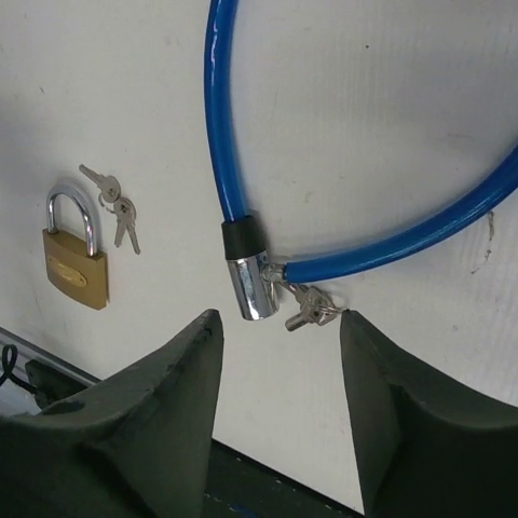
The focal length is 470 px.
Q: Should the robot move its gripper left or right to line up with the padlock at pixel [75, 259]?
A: Left.
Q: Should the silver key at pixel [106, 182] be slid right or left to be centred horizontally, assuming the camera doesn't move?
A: Right.
